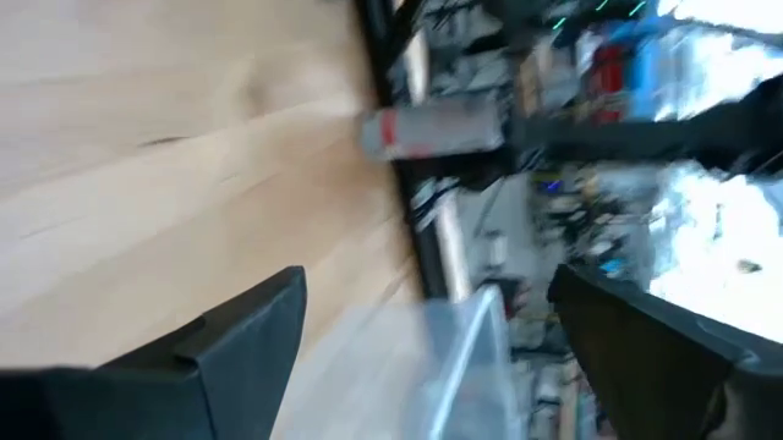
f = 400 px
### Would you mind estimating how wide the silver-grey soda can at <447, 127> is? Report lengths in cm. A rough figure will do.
Best guess: 6 cm.

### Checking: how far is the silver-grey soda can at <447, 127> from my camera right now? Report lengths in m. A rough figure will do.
The silver-grey soda can at <447, 127> sits about 0.40 m away.

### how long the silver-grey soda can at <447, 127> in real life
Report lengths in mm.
145 mm end to end.

